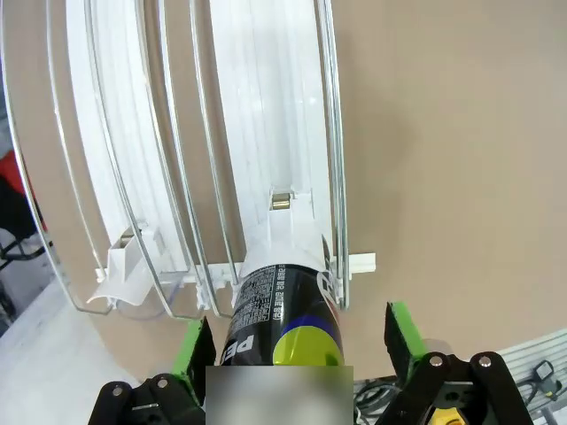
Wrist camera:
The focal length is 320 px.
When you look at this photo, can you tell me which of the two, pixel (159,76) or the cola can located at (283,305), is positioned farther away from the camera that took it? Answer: Pixel (159,76) is more distant.
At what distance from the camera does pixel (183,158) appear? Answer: Depth: 21.3 cm.
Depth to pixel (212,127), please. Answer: The depth is 20.3 cm.
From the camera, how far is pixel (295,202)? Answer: Roughly 21.3 cm.
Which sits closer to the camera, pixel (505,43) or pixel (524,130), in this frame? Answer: Pixel (505,43) is closer.
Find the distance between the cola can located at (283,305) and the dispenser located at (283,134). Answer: Looks like 11.7 cm.
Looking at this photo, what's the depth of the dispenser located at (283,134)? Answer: Somewhere near 20.1 cm.
